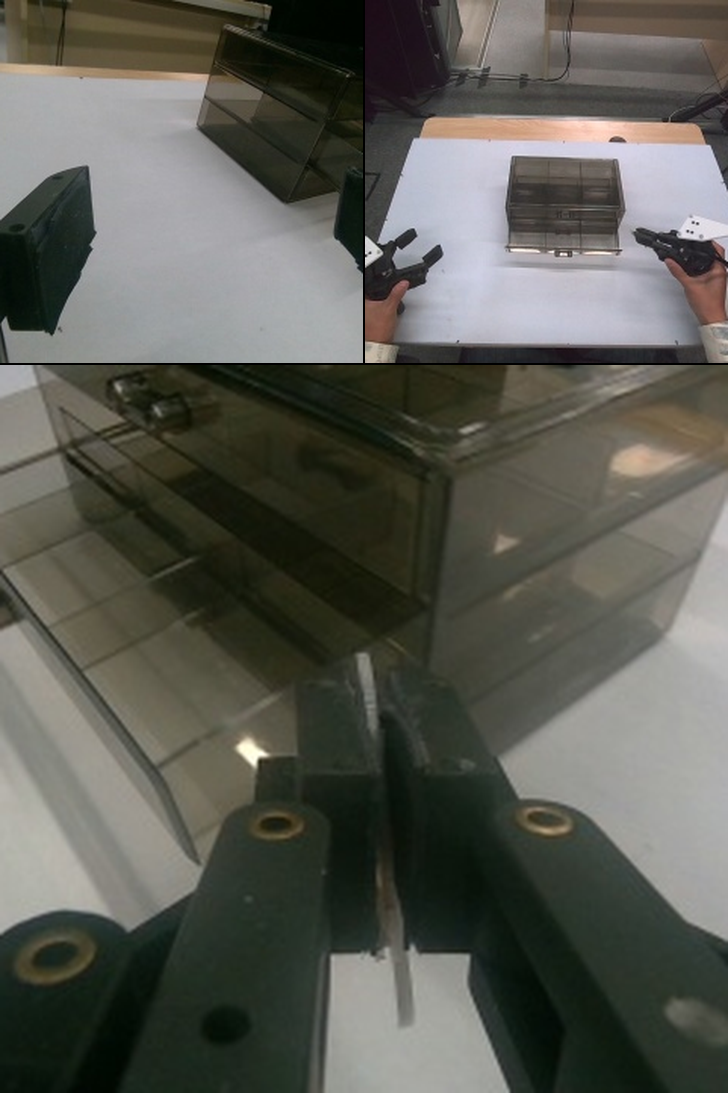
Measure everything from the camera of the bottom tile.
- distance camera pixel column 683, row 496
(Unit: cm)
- 19.3 cm
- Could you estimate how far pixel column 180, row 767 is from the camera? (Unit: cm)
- 12.4 cm
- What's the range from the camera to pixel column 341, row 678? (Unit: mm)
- 102 mm
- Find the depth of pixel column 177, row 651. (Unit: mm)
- 239 mm
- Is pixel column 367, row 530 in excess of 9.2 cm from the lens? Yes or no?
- yes
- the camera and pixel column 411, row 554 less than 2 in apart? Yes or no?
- no
